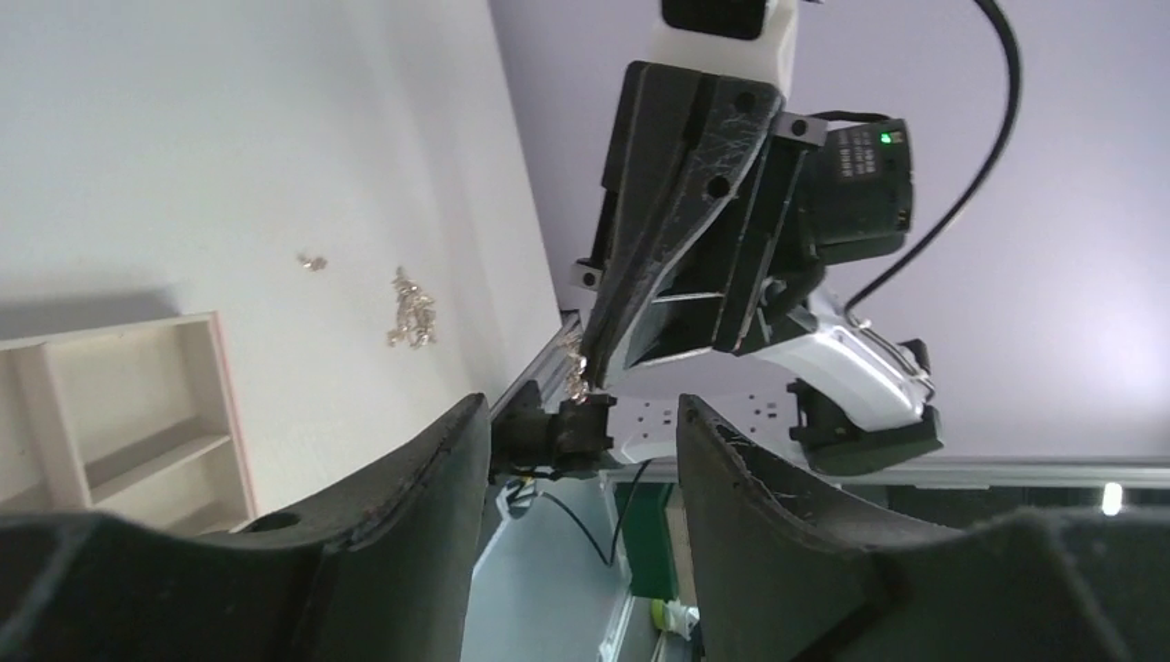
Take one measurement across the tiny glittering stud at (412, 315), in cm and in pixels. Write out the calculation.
Real size ≈ 6.0 cm
Edge pixels: (410, 345), (415, 283)
Size in the image = sqrt((415 - 410)^2 + (345 - 283)^2) = 62 px
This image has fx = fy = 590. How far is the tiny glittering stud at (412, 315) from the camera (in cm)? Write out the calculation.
Depth = focal length * real size / size in the image = 590 * 6.0 / 62 = 57.1 cm
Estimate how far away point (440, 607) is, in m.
0.094
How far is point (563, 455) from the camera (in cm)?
64.8
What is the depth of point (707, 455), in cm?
10.3
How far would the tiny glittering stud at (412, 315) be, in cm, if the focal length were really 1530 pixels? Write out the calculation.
Depth = focal length * real size / size in the image = 1530 * 6.0 / 62 = 148.1 cm
